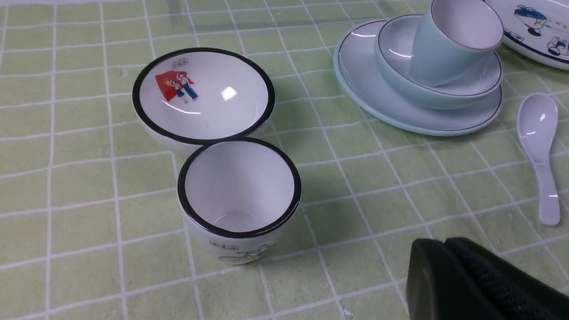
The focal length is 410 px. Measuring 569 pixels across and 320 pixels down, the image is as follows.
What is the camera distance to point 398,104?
1.343ft

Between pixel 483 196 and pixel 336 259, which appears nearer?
pixel 336 259

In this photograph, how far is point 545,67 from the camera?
499 mm

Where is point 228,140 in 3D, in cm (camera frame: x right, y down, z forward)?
(-3.7, -1.3, 27.5)

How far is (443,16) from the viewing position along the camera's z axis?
15.44 inches

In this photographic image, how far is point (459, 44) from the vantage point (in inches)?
14.10

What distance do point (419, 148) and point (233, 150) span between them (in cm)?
20.0

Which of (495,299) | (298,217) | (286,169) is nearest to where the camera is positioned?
(495,299)

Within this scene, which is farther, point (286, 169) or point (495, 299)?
point (286, 169)

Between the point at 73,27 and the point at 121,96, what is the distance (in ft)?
0.386

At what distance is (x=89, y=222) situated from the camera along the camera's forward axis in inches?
12.07

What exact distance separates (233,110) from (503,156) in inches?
10.41

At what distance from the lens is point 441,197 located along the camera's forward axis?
0.362 metres

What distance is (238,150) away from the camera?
278mm

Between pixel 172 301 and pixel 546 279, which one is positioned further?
pixel 546 279

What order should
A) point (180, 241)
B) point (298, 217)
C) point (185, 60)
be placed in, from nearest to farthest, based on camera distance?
point (180, 241) < point (298, 217) < point (185, 60)

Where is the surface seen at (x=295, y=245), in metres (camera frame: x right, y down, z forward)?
(0.008, 0.066, 0.316)

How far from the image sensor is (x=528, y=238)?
1.138 feet

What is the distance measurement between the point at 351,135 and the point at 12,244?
11.36 inches

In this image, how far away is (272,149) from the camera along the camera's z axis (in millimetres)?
274

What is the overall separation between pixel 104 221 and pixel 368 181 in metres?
0.218

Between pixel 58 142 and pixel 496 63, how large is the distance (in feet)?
1.352

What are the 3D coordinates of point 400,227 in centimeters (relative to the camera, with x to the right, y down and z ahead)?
(9.6, 5.5, 33.8)
